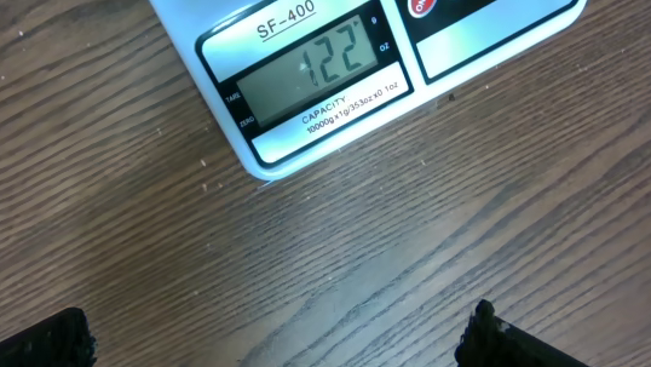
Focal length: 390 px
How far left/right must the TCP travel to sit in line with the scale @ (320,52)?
Right 0.5 inches.
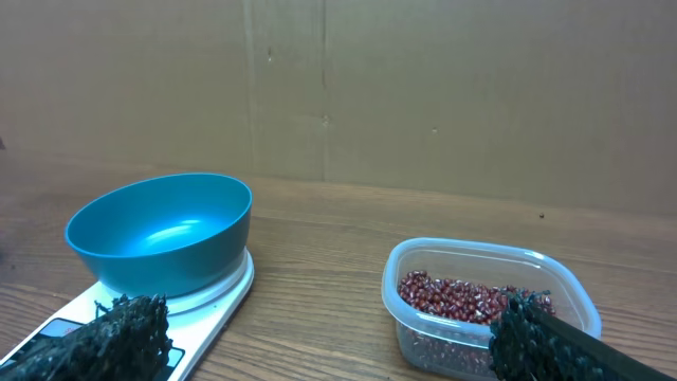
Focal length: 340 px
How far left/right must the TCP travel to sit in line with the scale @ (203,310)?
Left 4.9 inches.
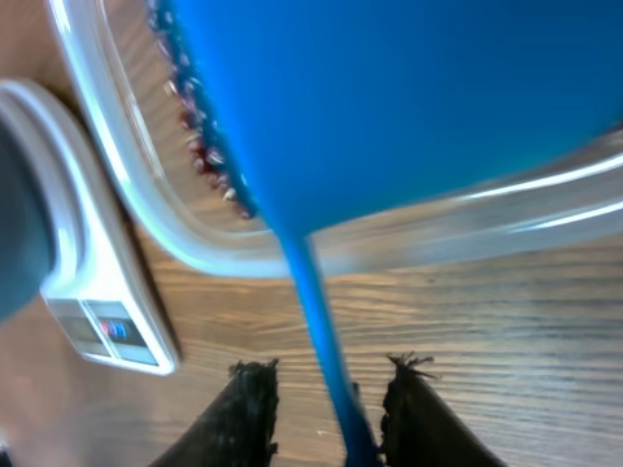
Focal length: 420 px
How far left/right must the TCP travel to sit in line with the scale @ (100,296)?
Left 6.6 inches.
